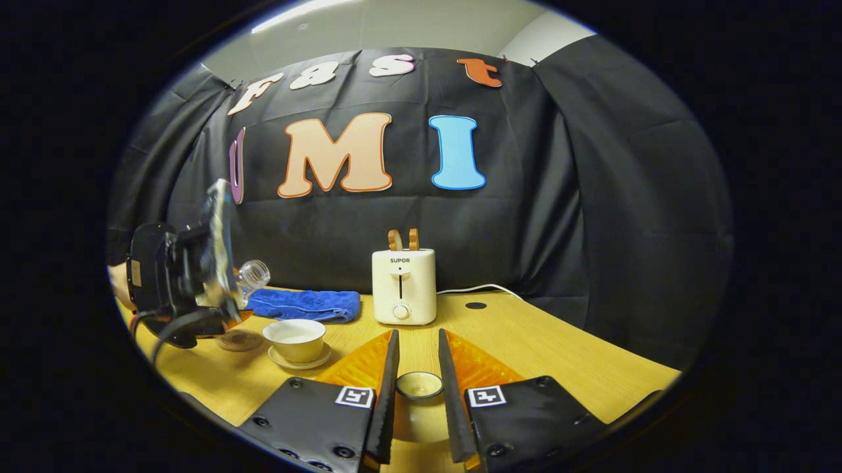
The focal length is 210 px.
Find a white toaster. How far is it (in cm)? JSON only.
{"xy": [404, 267], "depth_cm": 37.8}
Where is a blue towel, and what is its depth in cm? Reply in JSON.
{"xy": [325, 306], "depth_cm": 41.4}
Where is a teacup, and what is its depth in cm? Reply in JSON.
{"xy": [297, 334], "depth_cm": 22.6}
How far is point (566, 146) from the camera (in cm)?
54.6
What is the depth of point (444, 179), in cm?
59.2
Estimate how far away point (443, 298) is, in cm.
58.5
